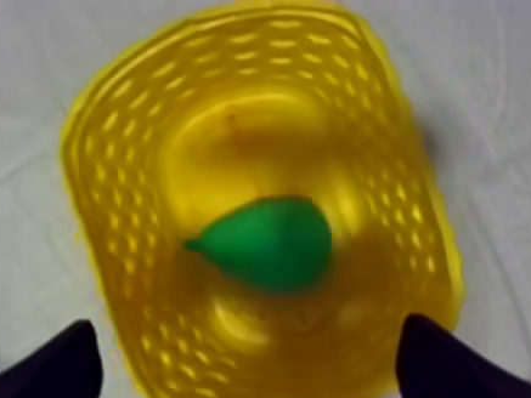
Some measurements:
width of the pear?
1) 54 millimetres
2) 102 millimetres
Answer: 1) 54 millimetres
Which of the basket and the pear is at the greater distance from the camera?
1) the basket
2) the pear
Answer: 1) the basket
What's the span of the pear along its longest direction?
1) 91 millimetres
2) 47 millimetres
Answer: 1) 91 millimetres
